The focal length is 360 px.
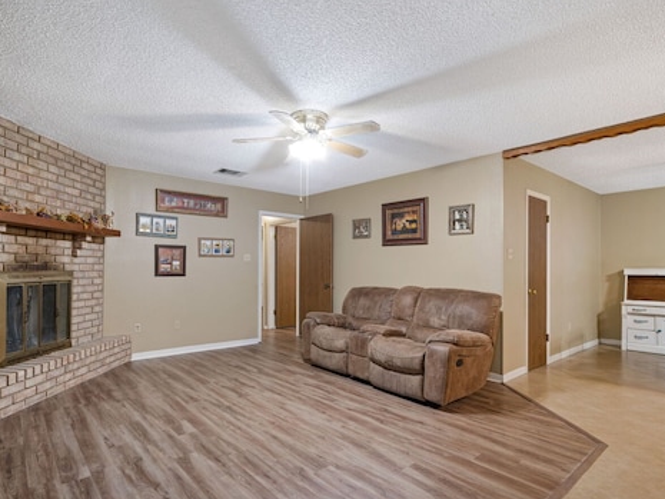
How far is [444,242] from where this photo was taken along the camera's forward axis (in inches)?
182

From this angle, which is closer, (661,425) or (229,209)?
(661,425)

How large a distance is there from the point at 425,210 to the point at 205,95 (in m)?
3.11

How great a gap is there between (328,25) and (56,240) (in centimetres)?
342

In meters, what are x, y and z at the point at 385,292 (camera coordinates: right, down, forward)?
(0.64, 0.57, 4.74)

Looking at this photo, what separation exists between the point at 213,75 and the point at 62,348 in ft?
10.4

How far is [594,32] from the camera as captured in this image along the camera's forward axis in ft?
7.26

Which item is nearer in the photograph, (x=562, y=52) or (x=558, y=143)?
(x=562, y=52)

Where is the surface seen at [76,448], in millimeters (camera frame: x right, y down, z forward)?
(-1716, 1331, 2101)

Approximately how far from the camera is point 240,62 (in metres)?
2.23

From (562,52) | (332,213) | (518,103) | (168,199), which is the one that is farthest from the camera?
(332,213)

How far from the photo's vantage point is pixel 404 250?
5028 mm

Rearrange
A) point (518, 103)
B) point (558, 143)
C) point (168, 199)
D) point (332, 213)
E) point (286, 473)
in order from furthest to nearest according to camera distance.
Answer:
point (332, 213) → point (168, 199) → point (558, 143) → point (518, 103) → point (286, 473)

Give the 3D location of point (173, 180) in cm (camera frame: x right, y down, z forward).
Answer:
(-228, -97, 485)

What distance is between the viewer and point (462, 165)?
4.50 meters

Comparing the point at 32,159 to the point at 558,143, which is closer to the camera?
the point at 32,159

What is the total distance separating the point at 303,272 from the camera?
6403 mm

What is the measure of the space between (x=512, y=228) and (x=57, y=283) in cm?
493

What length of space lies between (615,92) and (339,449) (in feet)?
10.6

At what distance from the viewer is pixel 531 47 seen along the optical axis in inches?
91.1

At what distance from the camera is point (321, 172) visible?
4939 millimetres

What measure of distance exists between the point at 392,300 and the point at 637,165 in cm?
341

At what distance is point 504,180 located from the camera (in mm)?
4184
